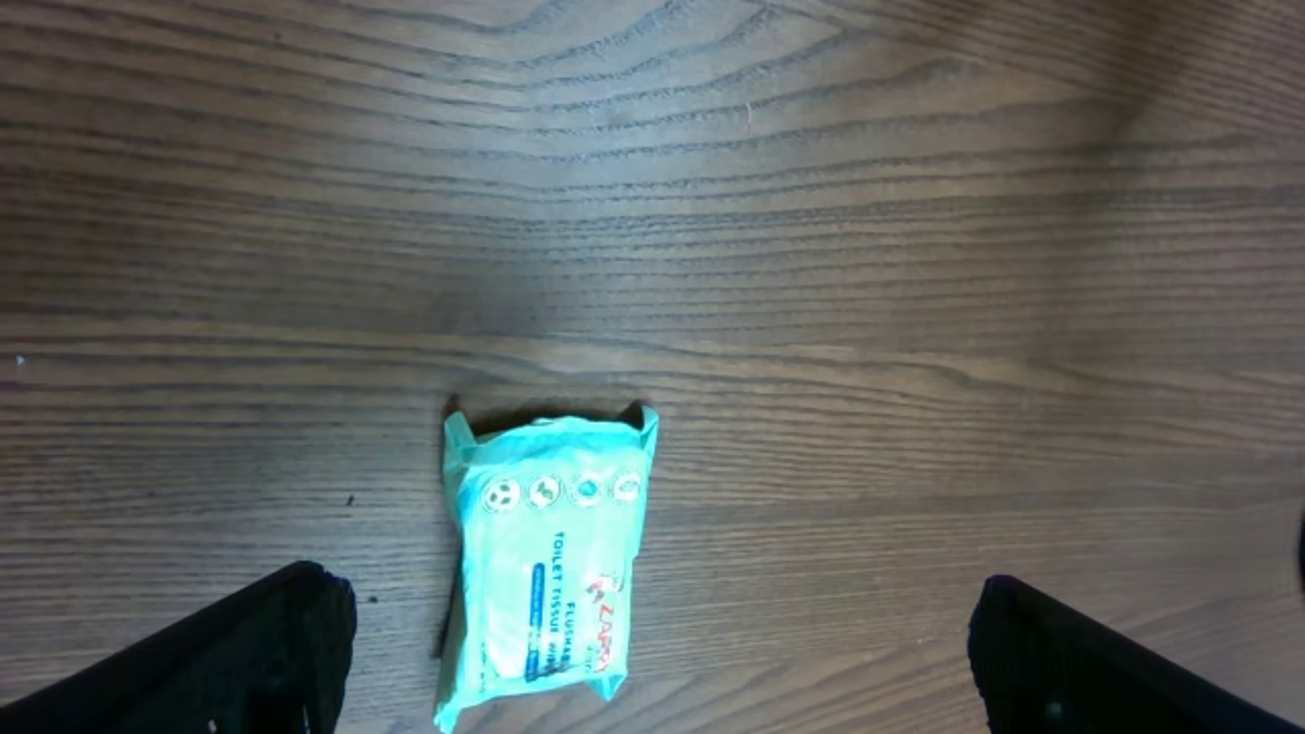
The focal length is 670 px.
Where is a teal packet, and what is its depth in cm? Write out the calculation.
Location: (545, 480)
Opposite edges: (462, 566), (631, 571)
Apparent size = √((631 − 462)² + (571 − 566)²) = 169 px
True size ≈ 6.4 cm
Distance from the camera = focal length × true size ÷ apparent size = 670 × 6.4 ÷ 169 = 25.4 cm
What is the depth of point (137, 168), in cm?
18.3
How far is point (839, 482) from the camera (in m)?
0.304
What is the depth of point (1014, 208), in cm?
28.8
